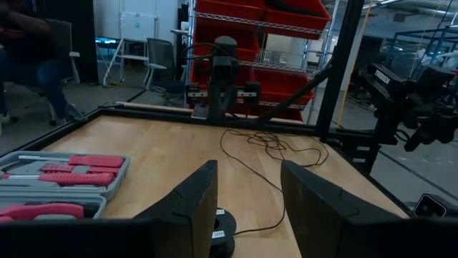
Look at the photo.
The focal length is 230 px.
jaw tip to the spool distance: 8 inches.
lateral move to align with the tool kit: Left 11 inches.
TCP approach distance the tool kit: 8 inches.
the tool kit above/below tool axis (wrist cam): Down 6 inches.
